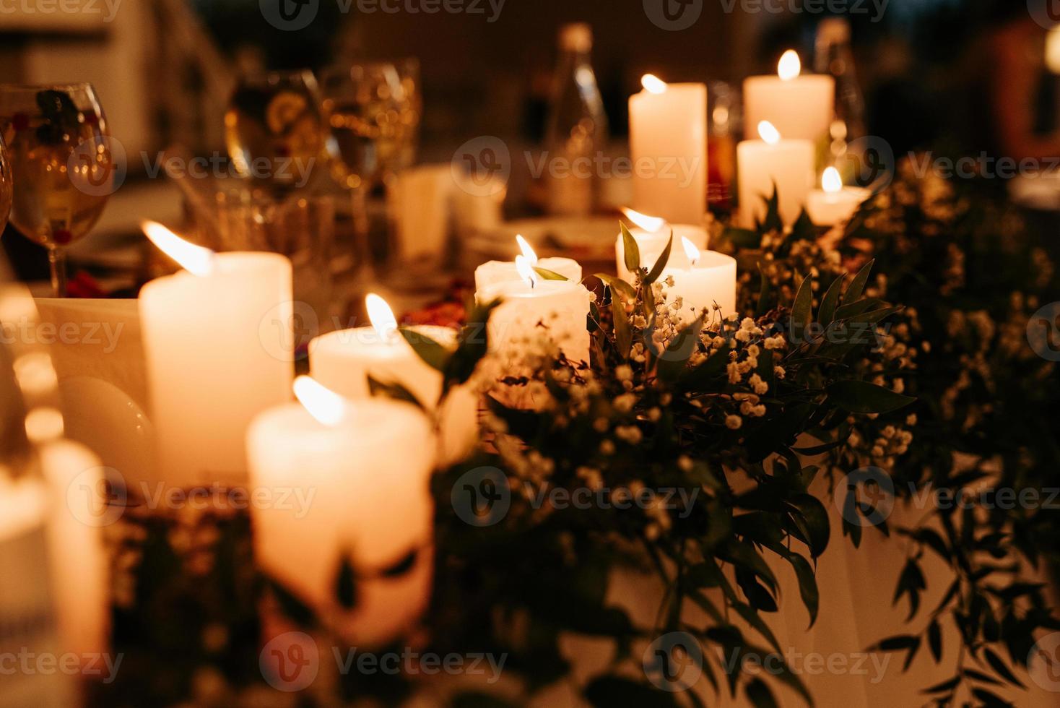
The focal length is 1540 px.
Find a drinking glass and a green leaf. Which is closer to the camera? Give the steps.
Drinking glass: at (276, 128), depth: about 126.0 cm
Green leaf: at (865, 396), depth: about 86.8 cm
Comparison: 86.8 < 126.0
Answer: green leaf
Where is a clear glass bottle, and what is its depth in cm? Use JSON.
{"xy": [575, 127], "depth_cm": 182.3}
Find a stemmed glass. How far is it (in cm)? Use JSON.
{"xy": [365, 133], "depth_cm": 137.0}
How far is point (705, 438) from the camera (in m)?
0.865
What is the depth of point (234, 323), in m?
0.788
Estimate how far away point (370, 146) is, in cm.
137.8
